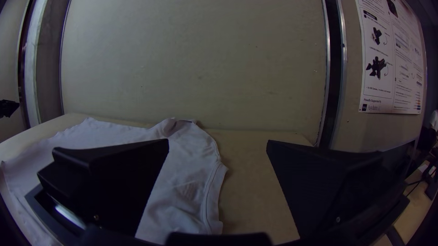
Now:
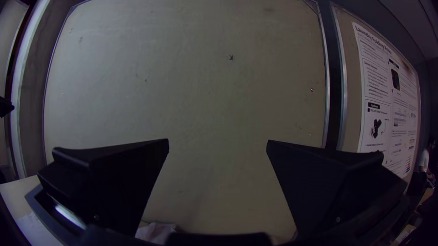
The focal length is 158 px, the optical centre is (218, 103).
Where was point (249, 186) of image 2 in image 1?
[266, 64]
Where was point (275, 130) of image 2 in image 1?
[280, 15]
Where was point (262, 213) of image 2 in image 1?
[283, 98]
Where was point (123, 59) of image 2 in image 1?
out of view
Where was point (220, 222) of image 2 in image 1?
[242, 110]
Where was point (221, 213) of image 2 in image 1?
[242, 97]
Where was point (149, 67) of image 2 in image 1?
out of view
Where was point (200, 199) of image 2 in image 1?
[220, 82]
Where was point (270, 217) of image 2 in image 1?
[291, 105]
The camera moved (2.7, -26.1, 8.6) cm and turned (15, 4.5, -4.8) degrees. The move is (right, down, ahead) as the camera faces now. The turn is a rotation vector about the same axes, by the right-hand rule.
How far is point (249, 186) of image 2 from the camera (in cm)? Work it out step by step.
Same point in image 1: (266, 64)
Lens distortion: too large to triangulate
Depth by eye ≈ 46.6 cm
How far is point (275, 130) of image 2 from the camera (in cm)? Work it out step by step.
Same point in image 1: (280, 15)
Lens distortion: too large to triangulate
Depth by eye ≈ 48.0 cm
